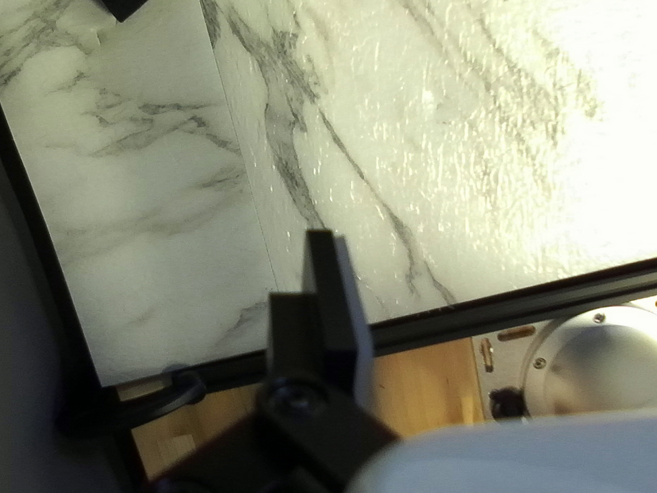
> In this picture, how far from the camera is pixel (120,440)?
I'd estimate 59.9 cm.
> Okay, pixel (79,30) versus pixel (448,291): which one's closer to the camera?
The closer one is pixel (79,30).
> ok so pixel (560,487) and pixel (296,71), which one is further away from the camera in this shot
Looks like pixel (296,71).
> the camera and pixel (57,481) less than 34 cm apart?
no
> Taking depth into account, what's the distance between pixel (560,487) and pixel (296,71)?
Straight line: 46.2 cm.
> From the camera, how far is pixel (633,179)?
Its depth is about 55.8 cm.
